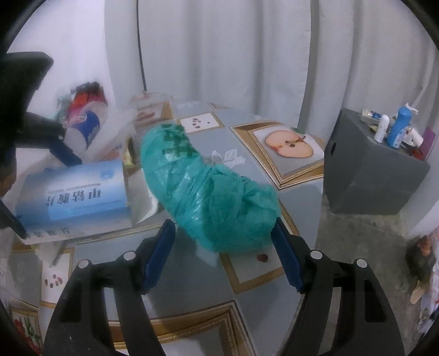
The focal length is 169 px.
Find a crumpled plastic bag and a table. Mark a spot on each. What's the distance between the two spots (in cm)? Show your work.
Crumpled plastic bag: at (208, 191), depth: about 11.1 cm
Table: at (274, 309), depth: about 9.4 cm
Offset across the image: about 9.9 cm
Depth offset = 11.1 - 9.4 = 1.7 cm
Distance = sqrt(offset across the image^2 + depth offset^2) = sqrt(9.9^2 + 1.7^2) = 10.0 cm
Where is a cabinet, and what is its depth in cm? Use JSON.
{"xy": [368, 175], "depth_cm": 49.4}
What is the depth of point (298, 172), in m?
0.195
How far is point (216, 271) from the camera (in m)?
0.121
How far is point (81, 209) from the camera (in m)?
0.112
